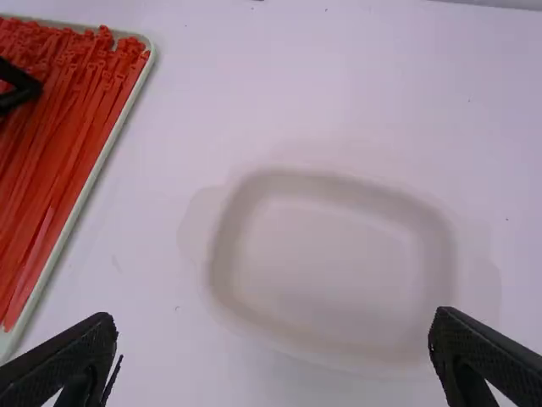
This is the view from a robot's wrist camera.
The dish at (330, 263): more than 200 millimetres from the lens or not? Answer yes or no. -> Yes
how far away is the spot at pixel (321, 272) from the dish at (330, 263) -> Straight-line distance, the dish at (330, 263) to the spot at pixel (321, 272): 11 millimetres.
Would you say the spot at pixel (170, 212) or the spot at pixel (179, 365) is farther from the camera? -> Of the spot at pixel (170, 212) and the spot at pixel (179, 365), the one farther from the camera is the spot at pixel (170, 212).
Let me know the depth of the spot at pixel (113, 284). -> The camera sees the spot at pixel (113, 284) at a depth of 292 millimetres.
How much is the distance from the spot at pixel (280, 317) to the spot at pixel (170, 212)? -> From the spot at pixel (280, 317) to the spot at pixel (170, 212) it is 140 millimetres.
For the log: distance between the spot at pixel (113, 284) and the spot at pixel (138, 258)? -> In the real scene, the spot at pixel (113, 284) and the spot at pixel (138, 258) are separated by 30 millimetres, point to point.
